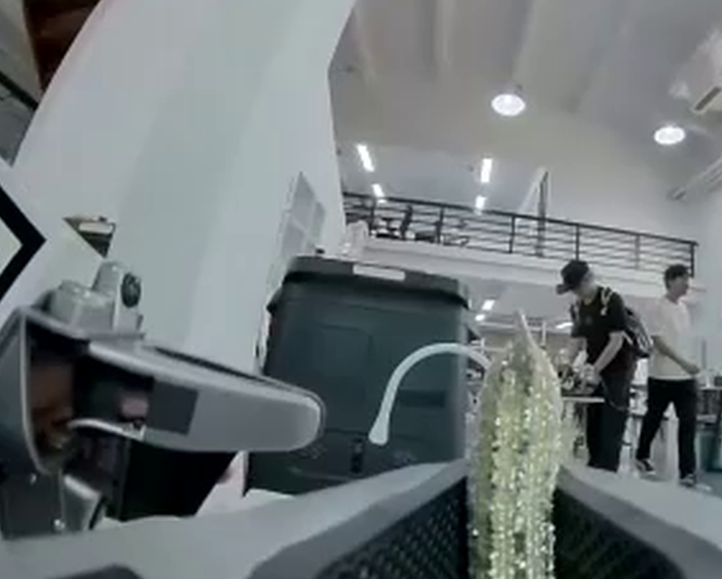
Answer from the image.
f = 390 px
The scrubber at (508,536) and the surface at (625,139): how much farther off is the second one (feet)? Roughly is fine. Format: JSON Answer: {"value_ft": 17}
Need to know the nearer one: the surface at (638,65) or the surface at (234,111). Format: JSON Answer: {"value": "surface at (234,111)"}
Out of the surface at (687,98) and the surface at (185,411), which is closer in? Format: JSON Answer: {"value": "surface at (185,411)"}
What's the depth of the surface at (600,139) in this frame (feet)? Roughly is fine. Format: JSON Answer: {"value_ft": 18}
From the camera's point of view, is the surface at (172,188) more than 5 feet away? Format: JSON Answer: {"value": false}
